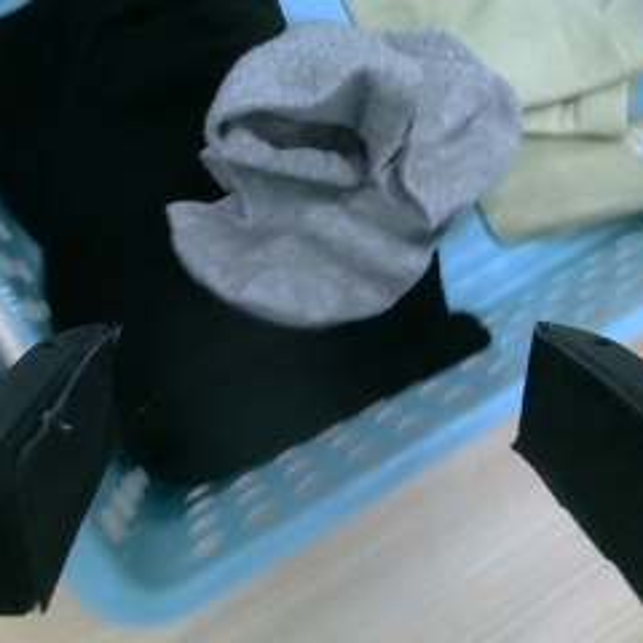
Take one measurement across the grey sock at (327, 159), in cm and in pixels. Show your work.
True size ~ 8.6 cm
Opposite edges: (227, 77), (435, 247)
Size in pixels = sqrt((435 - 227)**2 + (247 - 77)**2) = 269 px
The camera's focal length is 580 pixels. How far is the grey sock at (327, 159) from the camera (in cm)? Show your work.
Distance = focal length * true size / size in pixels = 580 * 8.6 / 269 = 18.5 cm
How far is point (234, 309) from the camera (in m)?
0.199
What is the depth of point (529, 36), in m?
0.221
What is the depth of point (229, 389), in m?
0.191
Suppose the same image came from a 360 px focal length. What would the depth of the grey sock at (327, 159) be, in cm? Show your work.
Distance = focal length * true size / size in pixels = 360 * 8.6 / 269 = 11.5 cm
